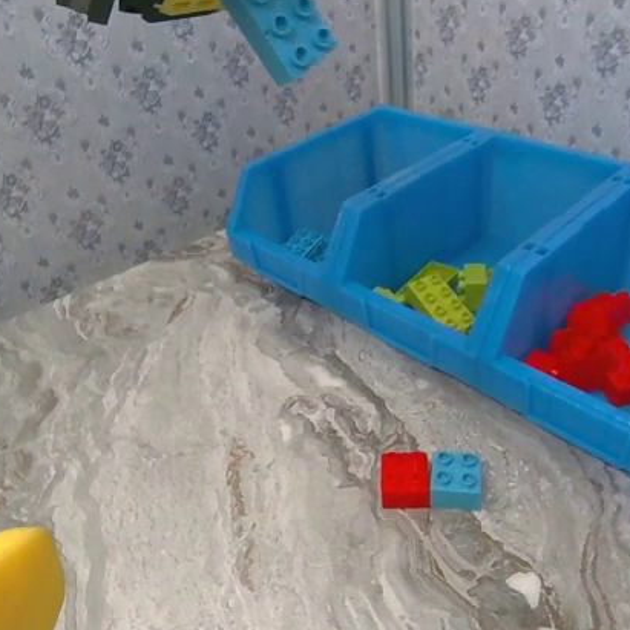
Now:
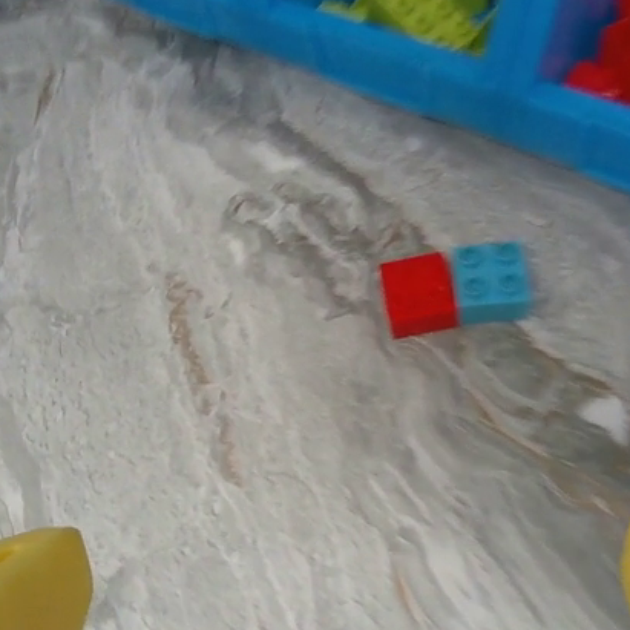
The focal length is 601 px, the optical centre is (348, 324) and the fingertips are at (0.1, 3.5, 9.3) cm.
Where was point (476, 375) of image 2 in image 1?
[437, 542]
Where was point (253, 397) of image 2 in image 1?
[275, 530]
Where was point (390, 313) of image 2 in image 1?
[383, 485]
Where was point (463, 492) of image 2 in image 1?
[413, 622]
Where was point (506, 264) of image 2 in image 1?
[467, 466]
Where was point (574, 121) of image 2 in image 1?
[521, 383]
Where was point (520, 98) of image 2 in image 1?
[489, 363]
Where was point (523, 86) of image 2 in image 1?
[491, 356]
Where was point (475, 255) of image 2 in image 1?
[448, 457]
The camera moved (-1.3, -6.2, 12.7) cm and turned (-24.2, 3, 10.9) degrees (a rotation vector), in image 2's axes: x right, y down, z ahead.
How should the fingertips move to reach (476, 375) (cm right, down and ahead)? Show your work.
In image 1: (437, 542)
Lens distortion: small
Without the rotation = (437, 542) rotated by (24.2, -3, -10.9) degrees = (415, 264)
Shift in y = 264 - 375 = -111 px
Pixels from centre = 264 - 324 = -60 px
Depth = (focal length · move down - pixels from centre · move ahead) / shift = (601 · (-6.2) - (-60) · 12.7) / (-111) = (-3726.2 - (-762)) / (-111) = -2964.2 / (-111) = 26.7 cm
Right of the camera = (x - centre x) · depth / focal length = (476 - 348) · 26.7 / 601 = 5.7 cm
Down from the camera = (y - centre y) · depth / focal length = (375 - 324) · 26.7 / 601 = 2.3 cm
From the fingertips = (right, down, depth) - fingertips = (5.7, 2.3, 26.7) - (0.1, 3.5, 9.3) = (5.6, -1.2, 17.4) cm
Would closing now pinch that exact spot? no
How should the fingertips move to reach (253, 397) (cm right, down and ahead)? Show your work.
In image 1: (275, 530)
Lens distortion: small
Without the rotation = (275, 530) rotated by (24.2, -3, -10.9) degrees = (262, 283)
Shift in y = 283 - 397 = -114 px
Pixels from centre = 283 - 324 = -41 px
Depth = (focal length · move down - pixels from centre · move ahead) / shift = (601 · (-6.2) - (-41) · 12.7) / (-114) = (-3726.2 - (-520.7)) / (-114) = -3205.5 / (-114) = 28.1 cm
Right of the camera = (x - centre x) · depth / focal length = (253 - 348) · 28.1 / 601 = -4.4 cm
Down from the camera = (y - centre y) · depth / focal length = (397 - 324) · 28.1 / 601 = 3.4 cm
From the fingertips = (right, down, depth) - fingertips = (-4.4, 3.4, 28.1) - (0.1, 3.5, 9.3) = (-4.5, -0.1, 18.8) cm
Would closing now pinch that exact spot? no
